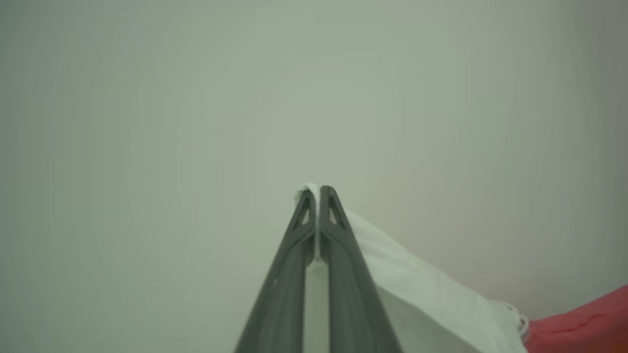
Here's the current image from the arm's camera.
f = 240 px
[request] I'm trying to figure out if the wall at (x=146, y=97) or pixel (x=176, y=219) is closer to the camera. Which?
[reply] Pixel (x=176, y=219).
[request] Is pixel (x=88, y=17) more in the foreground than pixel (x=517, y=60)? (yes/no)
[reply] Yes.
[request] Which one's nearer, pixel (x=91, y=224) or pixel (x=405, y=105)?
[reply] Pixel (x=91, y=224).
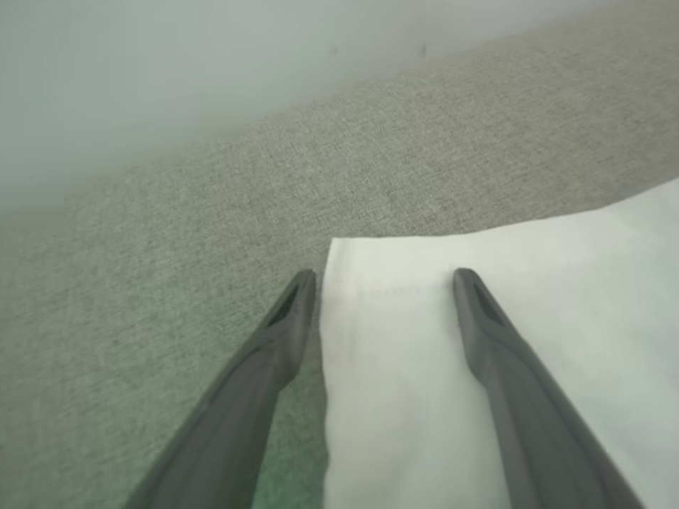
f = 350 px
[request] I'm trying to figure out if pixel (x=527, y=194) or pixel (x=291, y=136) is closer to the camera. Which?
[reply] Pixel (x=527, y=194).
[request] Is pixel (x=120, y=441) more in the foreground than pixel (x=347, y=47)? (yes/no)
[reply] Yes.
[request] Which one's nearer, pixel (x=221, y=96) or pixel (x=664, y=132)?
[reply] Pixel (x=664, y=132).
